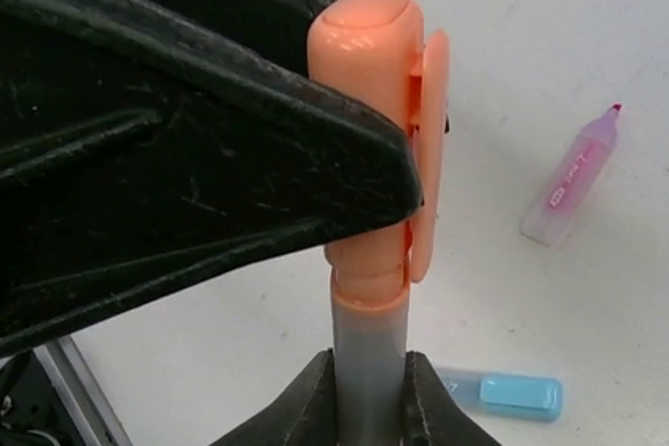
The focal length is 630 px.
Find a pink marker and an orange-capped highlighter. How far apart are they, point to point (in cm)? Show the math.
Pink marker: at (548, 219), depth ~ 38.6 cm
Orange-capped highlighter: at (368, 51), depth ~ 8.2 cm
Offset across the image ~ 9.8 cm
Depth offset = 38.6 - 8.2 = 30.4 cm
Total distance = sqrt(offset across the image**2 + depth offset**2) = sqrt(9.8**2 + 30.4**2) = 31.9 cm
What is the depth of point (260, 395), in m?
0.419
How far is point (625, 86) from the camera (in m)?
0.409
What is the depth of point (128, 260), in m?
0.096
